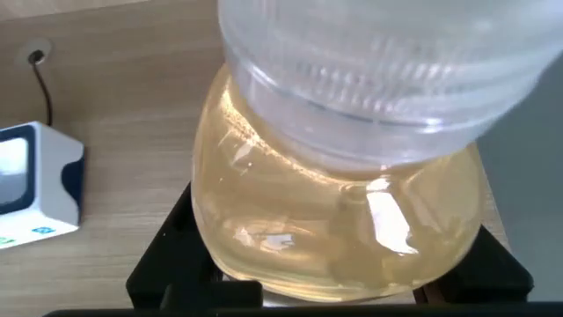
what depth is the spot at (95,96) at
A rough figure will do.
16 inches
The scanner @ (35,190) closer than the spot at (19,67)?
Yes
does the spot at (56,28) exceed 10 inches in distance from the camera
Yes
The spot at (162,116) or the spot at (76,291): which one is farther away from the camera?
The spot at (162,116)
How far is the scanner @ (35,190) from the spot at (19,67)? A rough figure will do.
12 inches
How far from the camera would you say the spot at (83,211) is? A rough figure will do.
13 inches
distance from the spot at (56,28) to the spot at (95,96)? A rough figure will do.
8 inches
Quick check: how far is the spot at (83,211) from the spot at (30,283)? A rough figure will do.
3 inches
